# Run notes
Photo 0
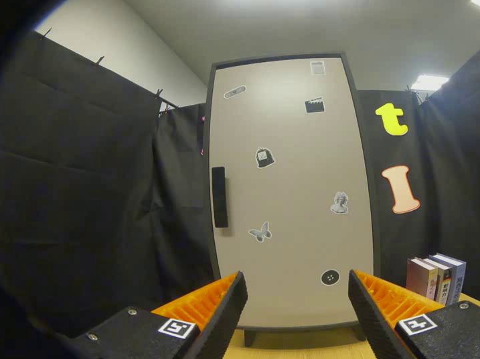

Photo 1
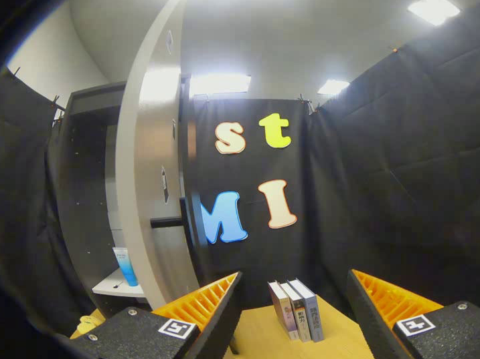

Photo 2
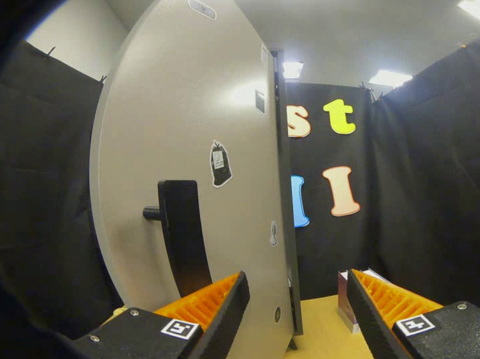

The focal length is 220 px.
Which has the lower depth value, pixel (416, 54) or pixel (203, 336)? Pixel (203, 336)
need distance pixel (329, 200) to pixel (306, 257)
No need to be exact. 375mm
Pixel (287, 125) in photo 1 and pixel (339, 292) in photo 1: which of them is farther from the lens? Pixel (287, 125) in photo 1
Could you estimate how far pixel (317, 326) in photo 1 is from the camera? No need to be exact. 468mm
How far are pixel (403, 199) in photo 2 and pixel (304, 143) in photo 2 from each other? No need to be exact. 661mm
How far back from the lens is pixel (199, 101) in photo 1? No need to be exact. 1398mm
